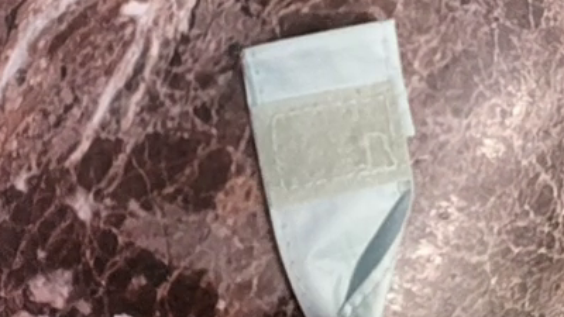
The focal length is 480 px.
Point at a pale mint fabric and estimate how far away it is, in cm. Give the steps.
Location: (327, 95)
Edge pixels: (266, 196), (409, 169)
Span in pixels = √((409 − 266)² + (196 − 169)²) = 146 px
True span ≈ 3.0 cm
Distance = focal length × true span ÷ span in pixels = 480 × 3.0 ÷ 146 = 9.9 cm
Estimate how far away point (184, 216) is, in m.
0.09
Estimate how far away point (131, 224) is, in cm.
8.6
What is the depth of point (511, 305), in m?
0.11
